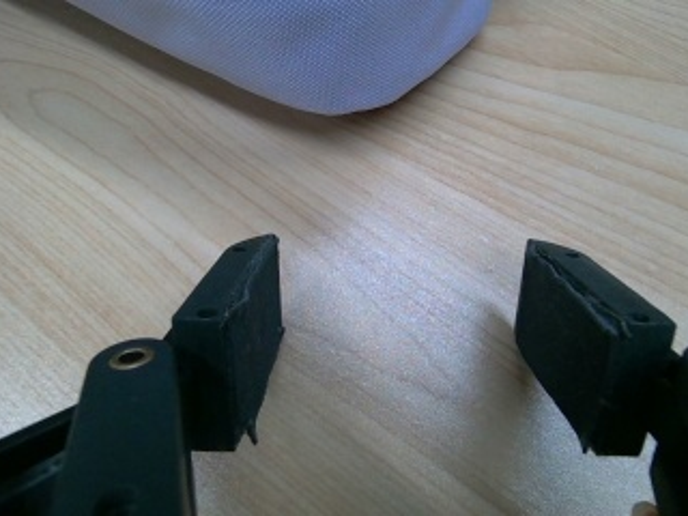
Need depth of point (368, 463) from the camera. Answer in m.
I'd say 0.094 m.

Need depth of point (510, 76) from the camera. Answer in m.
I'd say 0.151 m.

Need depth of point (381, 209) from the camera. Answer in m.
I'd say 0.125 m.

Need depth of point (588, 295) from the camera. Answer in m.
I'd say 0.071 m.

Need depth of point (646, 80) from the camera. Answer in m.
I'd say 0.151 m.

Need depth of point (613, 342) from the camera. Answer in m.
I'd say 0.063 m.

